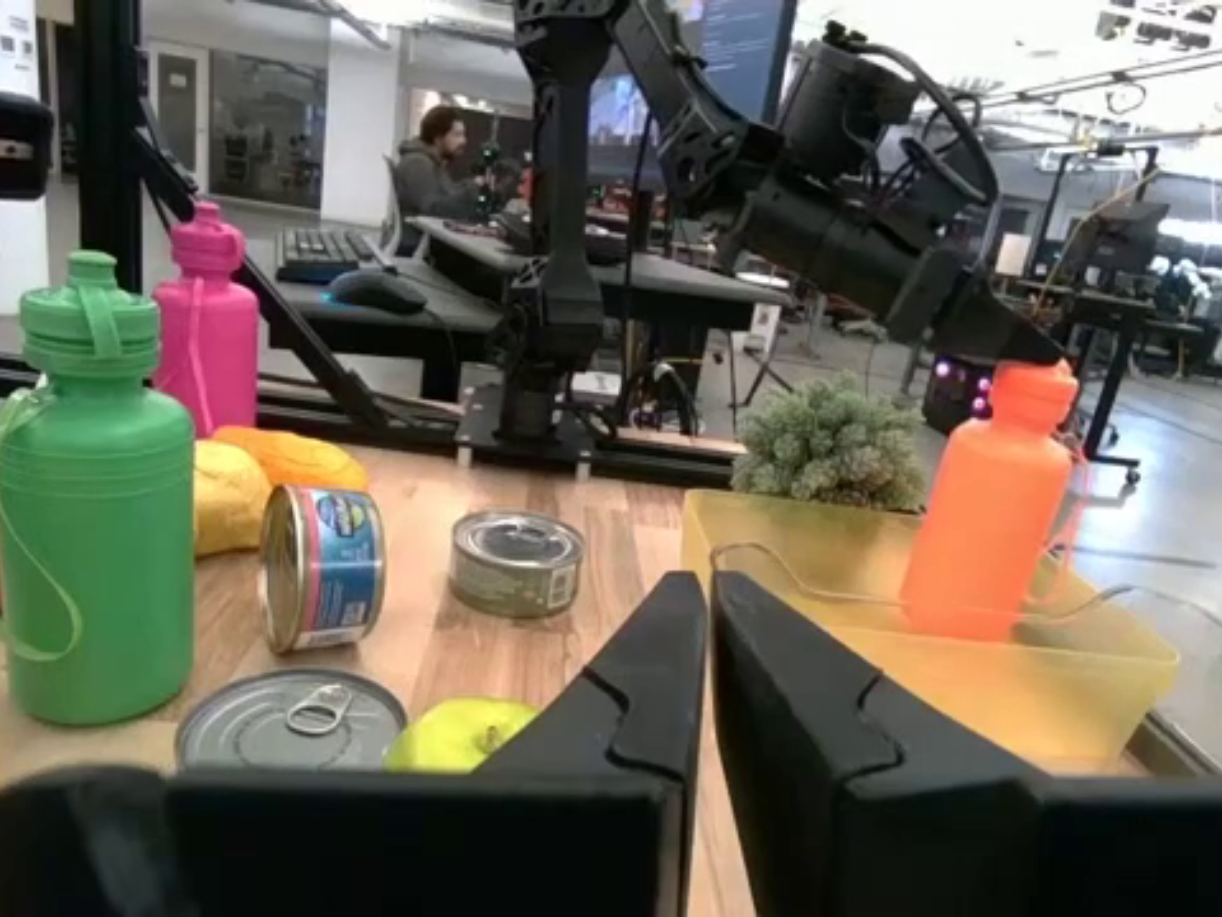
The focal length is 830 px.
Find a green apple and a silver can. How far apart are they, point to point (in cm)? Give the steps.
Green apple: at (459, 734), depth ≈ 29.5 cm
Silver can: at (515, 548), depth ≈ 51.8 cm
Gap across the image ≈ 4.5 cm
Depth gap = 51.8 − 29.5 = 22.3 cm
Total distance = √(gap across the image² + depth gap²) = √(4.5² + 22.3²) = 22.7 cm
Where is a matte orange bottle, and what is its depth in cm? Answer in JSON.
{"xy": [1009, 467], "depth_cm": 49.1}
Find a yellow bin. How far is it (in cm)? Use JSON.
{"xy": [1052, 691], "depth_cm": 43.7}
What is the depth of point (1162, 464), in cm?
475.8
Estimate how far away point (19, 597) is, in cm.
33.0
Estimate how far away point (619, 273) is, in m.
1.155
